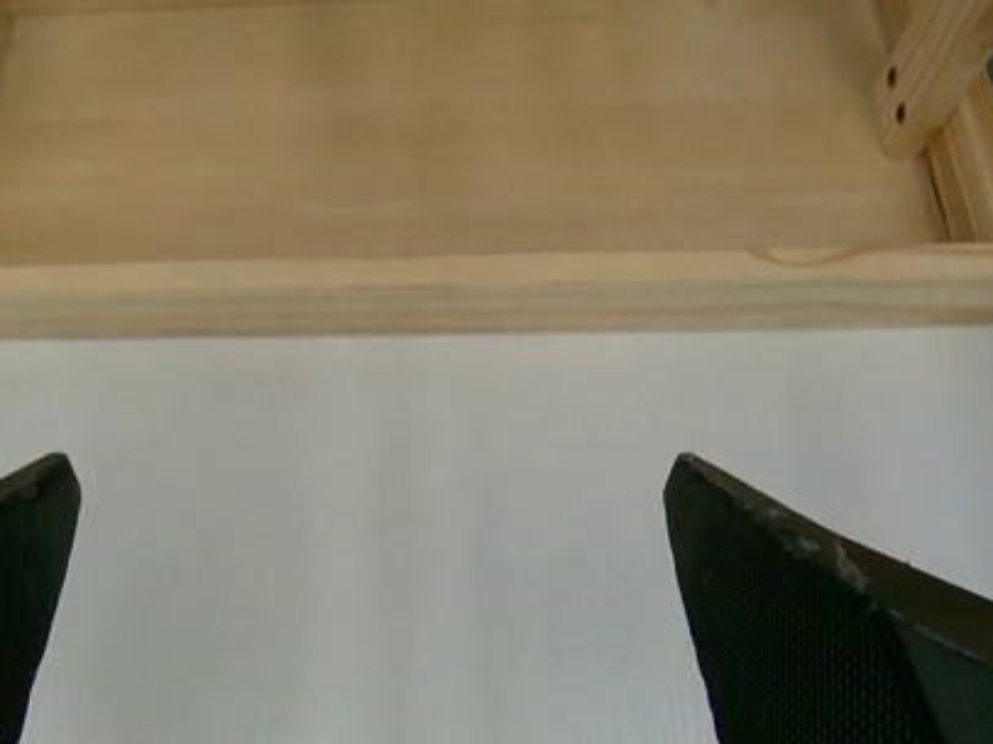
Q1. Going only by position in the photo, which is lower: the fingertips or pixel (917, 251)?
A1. The fingertips

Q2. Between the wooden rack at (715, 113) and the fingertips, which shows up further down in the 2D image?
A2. The fingertips

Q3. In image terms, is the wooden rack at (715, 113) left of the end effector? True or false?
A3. False

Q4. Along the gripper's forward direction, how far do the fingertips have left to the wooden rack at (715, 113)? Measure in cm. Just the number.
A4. 34.6

